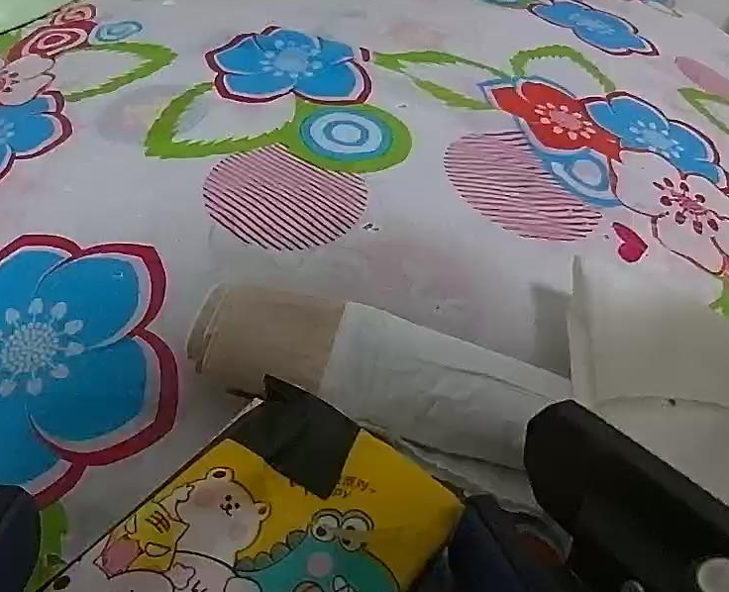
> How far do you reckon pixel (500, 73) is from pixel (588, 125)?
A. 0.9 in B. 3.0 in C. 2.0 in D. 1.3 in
C
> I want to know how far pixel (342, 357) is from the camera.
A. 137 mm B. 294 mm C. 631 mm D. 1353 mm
A
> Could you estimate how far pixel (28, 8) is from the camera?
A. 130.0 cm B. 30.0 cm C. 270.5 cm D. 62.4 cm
B
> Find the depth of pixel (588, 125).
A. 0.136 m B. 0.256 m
B
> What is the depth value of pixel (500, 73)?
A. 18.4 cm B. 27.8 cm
B
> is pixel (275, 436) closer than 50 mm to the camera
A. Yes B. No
B
